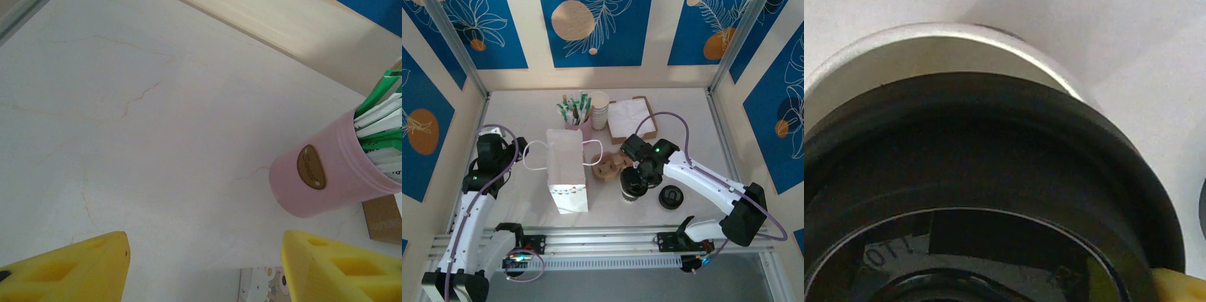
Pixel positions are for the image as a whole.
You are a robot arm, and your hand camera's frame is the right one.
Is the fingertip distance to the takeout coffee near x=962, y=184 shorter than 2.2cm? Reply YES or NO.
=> NO
